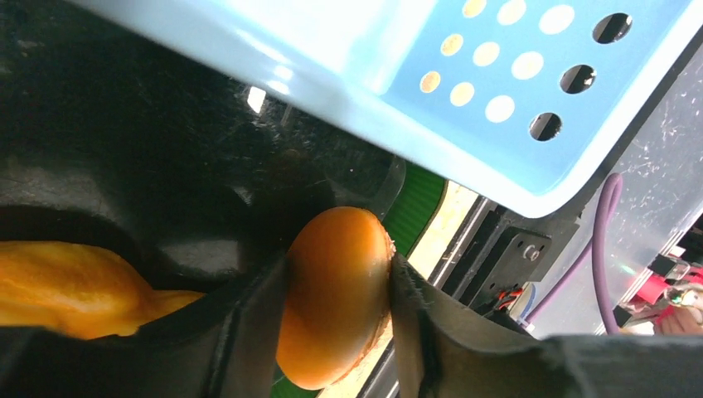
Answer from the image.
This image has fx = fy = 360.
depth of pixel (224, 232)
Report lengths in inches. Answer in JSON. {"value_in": 5.6}
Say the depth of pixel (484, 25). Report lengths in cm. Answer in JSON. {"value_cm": 12.0}
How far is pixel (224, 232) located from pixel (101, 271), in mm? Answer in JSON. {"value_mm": 44}
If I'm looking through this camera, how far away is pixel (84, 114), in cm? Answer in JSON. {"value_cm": 10.0}
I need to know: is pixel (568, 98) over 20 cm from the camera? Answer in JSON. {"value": false}
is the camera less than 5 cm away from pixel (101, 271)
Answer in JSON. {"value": false}
